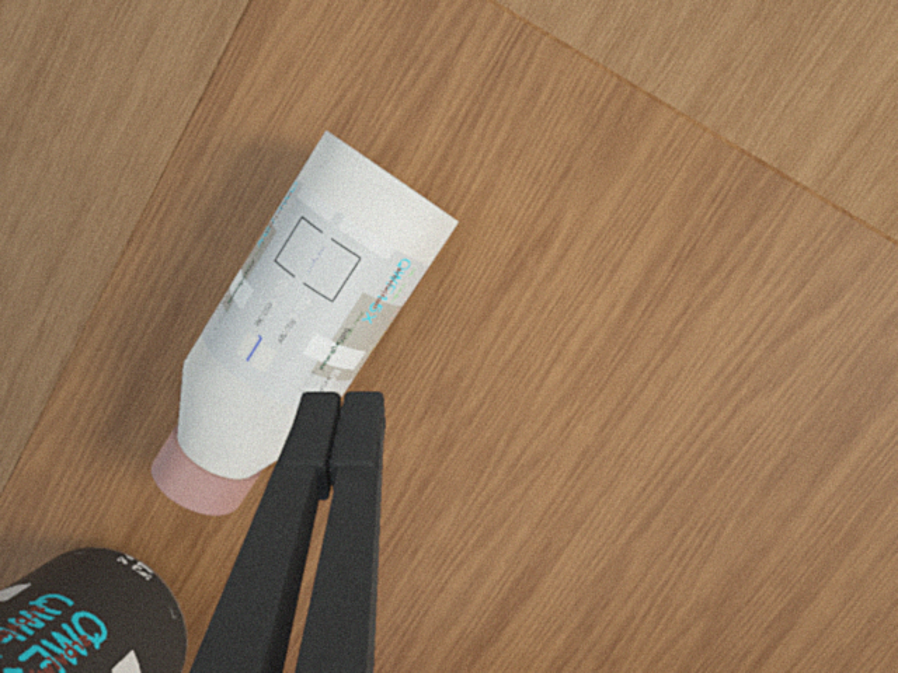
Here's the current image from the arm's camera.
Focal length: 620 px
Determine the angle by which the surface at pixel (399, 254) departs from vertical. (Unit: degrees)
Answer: 43
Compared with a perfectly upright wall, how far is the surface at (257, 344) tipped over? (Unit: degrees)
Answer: 88
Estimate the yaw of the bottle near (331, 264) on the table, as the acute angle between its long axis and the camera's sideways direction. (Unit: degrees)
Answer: 55
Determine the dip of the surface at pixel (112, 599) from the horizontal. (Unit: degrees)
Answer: 90
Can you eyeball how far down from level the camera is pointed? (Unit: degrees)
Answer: 80
